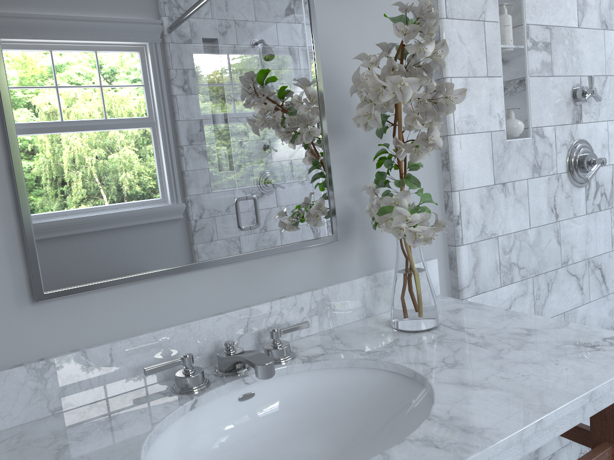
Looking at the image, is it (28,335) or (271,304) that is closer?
(28,335)

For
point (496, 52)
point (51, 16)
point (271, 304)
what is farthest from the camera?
point (496, 52)

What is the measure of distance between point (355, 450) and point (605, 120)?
4.01 metres

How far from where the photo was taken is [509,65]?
452 centimetres

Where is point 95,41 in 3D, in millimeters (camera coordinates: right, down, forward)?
(-405, -363, 1020)

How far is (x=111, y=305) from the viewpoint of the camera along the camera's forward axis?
1.09m

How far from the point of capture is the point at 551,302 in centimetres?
381

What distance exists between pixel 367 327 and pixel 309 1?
81 cm

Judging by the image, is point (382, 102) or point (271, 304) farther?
point (271, 304)

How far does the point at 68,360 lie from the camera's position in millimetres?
1027

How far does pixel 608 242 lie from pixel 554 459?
156 centimetres

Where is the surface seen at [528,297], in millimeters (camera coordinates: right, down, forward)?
(1615, 492, 3875)

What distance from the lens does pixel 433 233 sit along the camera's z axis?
109 cm

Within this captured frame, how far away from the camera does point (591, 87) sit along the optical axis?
4.12 metres

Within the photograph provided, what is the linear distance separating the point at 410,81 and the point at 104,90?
1.95ft

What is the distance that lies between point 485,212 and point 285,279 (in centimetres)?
328

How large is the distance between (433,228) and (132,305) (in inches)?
25.4

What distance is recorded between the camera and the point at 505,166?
4263mm

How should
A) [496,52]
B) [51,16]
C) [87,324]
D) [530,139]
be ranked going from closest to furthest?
[51,16] → [87,324] → [530,139] → [496,52]

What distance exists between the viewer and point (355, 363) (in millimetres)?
1139

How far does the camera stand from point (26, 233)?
971mm

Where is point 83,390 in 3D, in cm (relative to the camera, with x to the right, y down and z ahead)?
(-44, 32, 105)

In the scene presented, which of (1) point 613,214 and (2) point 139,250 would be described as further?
(1) point 613,214
